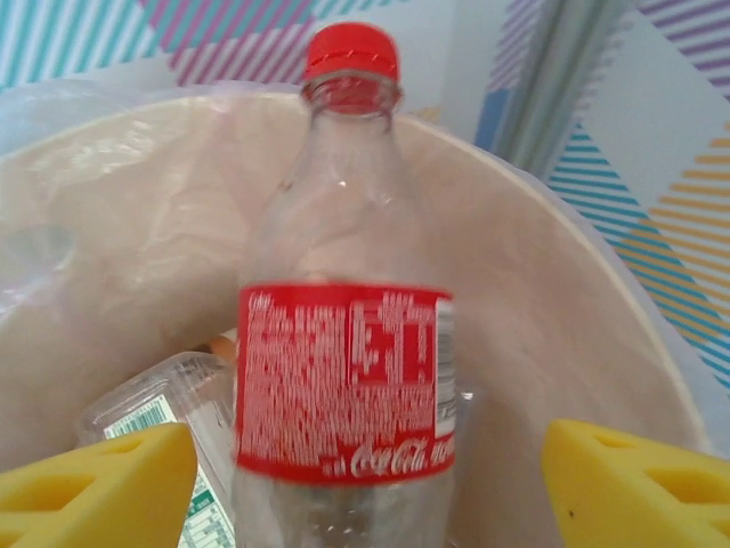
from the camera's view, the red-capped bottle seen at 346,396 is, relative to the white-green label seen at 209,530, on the right.
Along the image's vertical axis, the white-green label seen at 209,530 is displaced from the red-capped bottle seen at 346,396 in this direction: down.
